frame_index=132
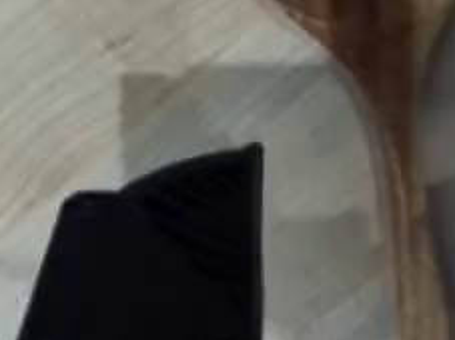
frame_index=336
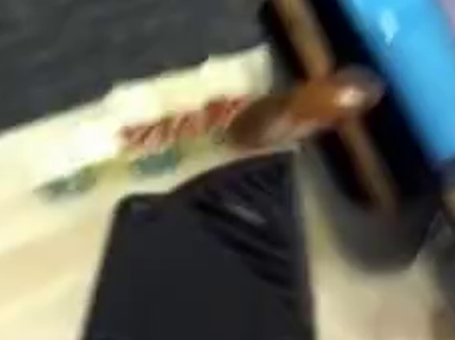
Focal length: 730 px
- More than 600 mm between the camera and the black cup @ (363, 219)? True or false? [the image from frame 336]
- False
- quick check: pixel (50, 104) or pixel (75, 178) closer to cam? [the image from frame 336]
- Closer: pixel (75, 178)
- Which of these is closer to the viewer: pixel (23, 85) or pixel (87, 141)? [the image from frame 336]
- Pixel (87, 141) is the nearer one.
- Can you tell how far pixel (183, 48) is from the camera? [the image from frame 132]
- 215 mm, roughly.
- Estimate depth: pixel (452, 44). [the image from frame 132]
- Approximately 216 mm.
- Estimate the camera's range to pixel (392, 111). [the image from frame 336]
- 383 mm or so.
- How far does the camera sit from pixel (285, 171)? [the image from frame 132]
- That's 229 mm.
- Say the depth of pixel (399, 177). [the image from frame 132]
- Pixel (399, 177) sits about 222 mm away.
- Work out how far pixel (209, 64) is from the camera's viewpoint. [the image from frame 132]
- It's roughly 217 mm from the lens.
